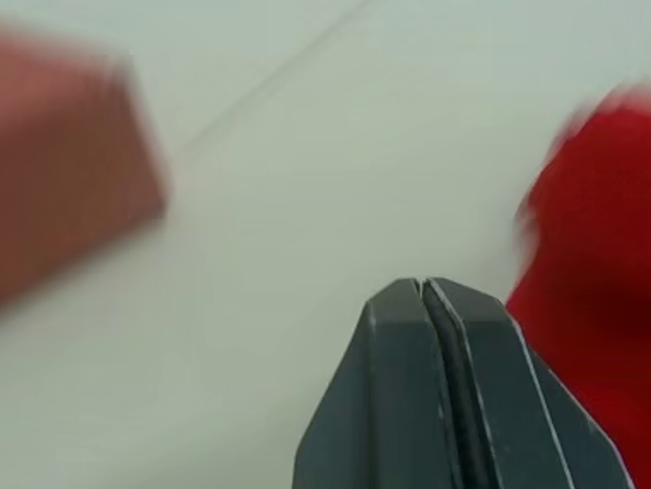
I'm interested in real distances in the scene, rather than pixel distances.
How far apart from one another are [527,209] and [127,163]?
13.7cm

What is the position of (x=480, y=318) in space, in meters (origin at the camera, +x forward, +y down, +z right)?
(0.076, 0.008, 0.018)

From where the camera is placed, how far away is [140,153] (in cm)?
24.2

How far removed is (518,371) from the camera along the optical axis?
2.69 inches

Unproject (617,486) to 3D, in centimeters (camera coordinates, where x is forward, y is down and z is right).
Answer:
(6.0, 2.2, 2.7)

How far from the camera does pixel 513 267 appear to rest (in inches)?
7.07

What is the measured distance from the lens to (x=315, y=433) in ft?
0.218

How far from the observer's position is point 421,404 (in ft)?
0.210

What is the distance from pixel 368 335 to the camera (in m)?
0.073

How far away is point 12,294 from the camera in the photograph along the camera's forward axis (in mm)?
225

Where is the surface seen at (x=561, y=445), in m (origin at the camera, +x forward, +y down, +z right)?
(0.062, 0.019, 0.022)

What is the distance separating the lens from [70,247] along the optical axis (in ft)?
0.767

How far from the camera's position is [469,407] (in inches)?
2.55
